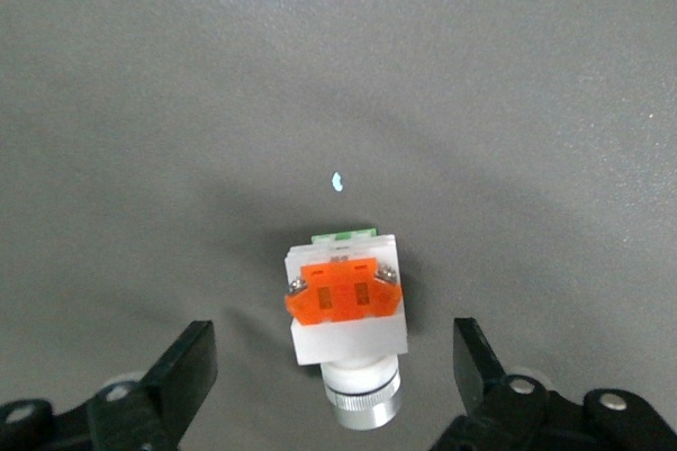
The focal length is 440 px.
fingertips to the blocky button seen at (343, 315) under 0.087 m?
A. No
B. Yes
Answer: B
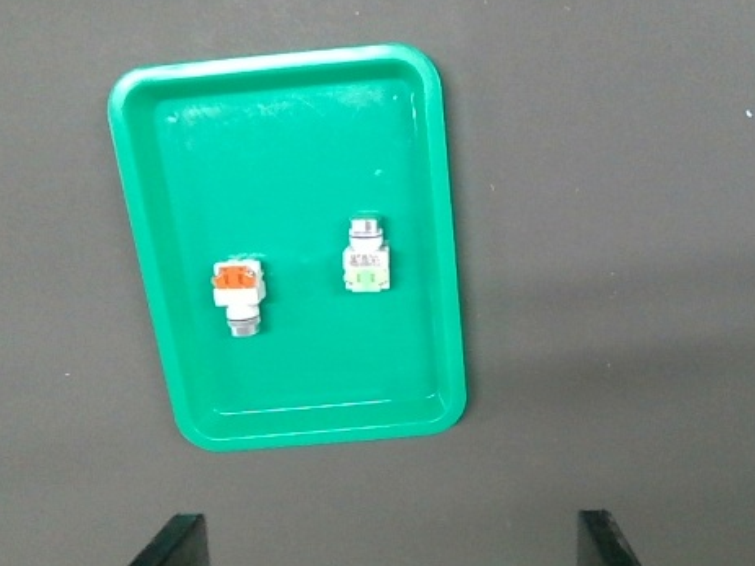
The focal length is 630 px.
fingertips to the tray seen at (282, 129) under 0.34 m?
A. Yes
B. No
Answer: B
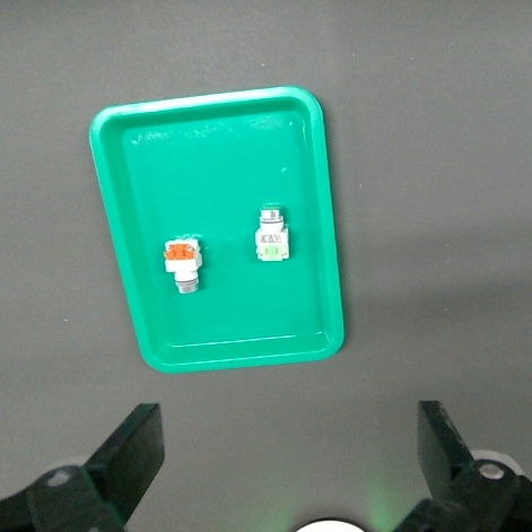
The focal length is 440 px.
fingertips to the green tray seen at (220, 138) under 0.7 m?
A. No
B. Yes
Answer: B
